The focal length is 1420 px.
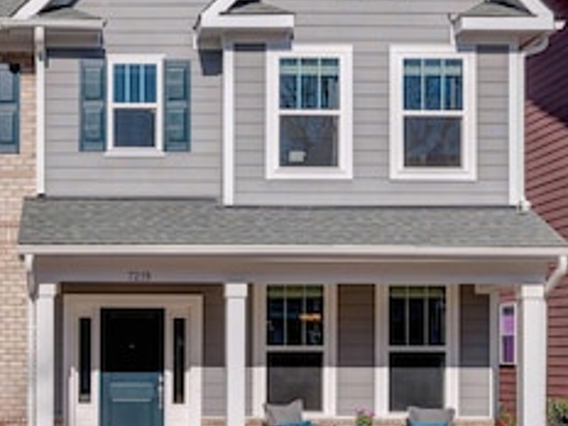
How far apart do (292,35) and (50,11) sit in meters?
3.33

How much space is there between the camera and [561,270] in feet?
62.2

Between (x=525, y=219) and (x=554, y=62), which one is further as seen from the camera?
(x=554, y=62)

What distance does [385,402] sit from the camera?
19889mm

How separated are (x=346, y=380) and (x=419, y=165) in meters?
3.12

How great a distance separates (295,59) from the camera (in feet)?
63.8

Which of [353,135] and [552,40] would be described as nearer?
[353,135]

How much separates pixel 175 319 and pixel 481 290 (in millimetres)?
4234

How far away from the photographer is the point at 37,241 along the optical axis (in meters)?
17.8

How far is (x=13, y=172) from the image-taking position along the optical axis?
1938 centimetres

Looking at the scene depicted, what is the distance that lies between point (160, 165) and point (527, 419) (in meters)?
5.88

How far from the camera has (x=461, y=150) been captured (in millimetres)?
19884

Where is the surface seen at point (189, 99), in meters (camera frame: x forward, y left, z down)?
(19.65, 1.30, -1.58)

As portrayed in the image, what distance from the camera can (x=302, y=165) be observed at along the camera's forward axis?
19.6 m

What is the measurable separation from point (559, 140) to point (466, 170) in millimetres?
7395

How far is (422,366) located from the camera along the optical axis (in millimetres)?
20051

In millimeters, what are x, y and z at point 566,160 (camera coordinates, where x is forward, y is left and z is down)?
(26445, -5073, -970)

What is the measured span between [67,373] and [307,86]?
5.12 m

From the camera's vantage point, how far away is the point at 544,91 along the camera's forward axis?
2722 cm

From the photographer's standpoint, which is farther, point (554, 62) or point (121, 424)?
point (554, 62)

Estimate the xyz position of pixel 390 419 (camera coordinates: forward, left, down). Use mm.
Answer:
(19813, -1425, 2807)
